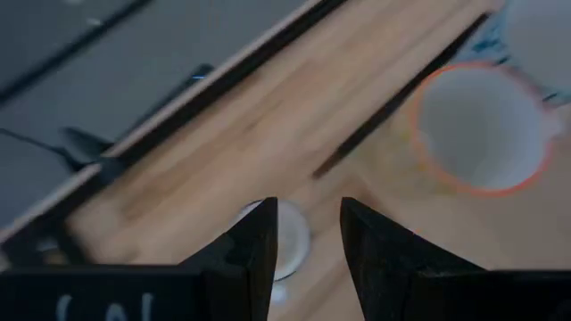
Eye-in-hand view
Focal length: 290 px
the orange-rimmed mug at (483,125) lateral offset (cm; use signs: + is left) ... -11
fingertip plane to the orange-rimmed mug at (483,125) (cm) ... 8
